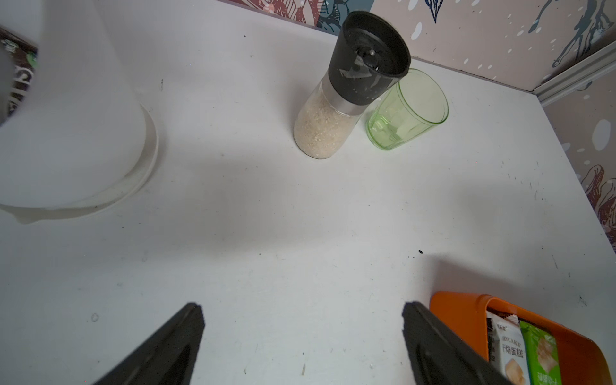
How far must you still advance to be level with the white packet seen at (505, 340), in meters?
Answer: 0.070
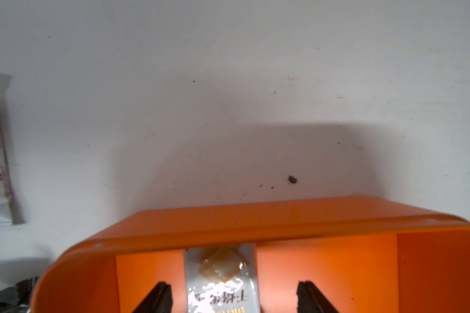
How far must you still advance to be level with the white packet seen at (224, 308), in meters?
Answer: 0.012
